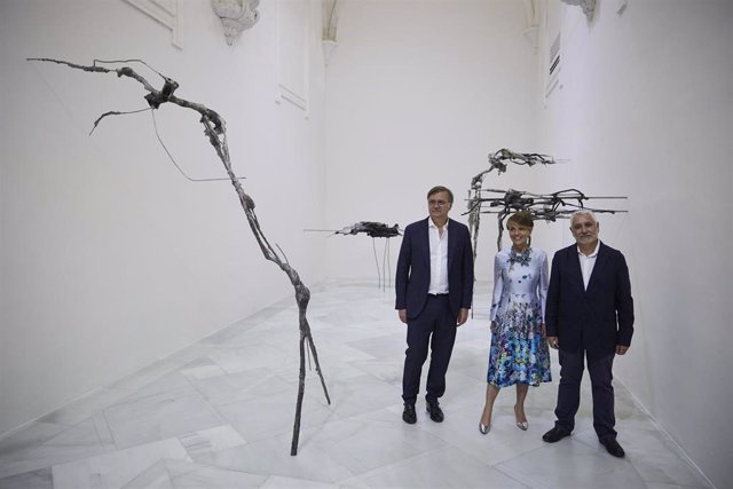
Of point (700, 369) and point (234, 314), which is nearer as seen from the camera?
point (700, 369)

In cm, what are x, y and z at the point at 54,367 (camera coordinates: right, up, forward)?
(-230, -90, 351)

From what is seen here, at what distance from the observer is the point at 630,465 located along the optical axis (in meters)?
2.69

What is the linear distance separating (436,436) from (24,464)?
7.97ft

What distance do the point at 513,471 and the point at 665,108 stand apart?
2530mm

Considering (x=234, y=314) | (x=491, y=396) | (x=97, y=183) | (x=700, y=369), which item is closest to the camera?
(x=700, y=369)

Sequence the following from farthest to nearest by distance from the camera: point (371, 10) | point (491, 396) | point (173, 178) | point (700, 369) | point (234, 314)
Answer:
point (371, 10)
point (234, 314)
point (173, 178)
point (491, 396)
point (700, 369)

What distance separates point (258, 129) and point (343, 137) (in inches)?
169

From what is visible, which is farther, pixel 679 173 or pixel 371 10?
pixel 371 10

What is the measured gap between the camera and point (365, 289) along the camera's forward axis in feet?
32.9

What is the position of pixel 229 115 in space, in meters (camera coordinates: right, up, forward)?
(-1.85, 1.75, 6.45)

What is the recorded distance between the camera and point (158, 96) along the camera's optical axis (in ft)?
9.56

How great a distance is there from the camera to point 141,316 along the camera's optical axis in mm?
4531

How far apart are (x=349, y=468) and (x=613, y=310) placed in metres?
1.76

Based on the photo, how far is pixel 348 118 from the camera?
11469 millimetres

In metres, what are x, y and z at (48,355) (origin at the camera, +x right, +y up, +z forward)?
(-2.31, -0.81, 3.46)

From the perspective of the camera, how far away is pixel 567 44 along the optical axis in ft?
24.0

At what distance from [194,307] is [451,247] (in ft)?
11.5

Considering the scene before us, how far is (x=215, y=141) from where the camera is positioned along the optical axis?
2.82m

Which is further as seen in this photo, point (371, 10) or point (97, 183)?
point (371, 10)

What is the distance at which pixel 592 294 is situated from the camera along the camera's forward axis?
278cm

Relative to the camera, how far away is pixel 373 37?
37.4ft

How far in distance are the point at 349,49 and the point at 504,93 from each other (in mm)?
3829
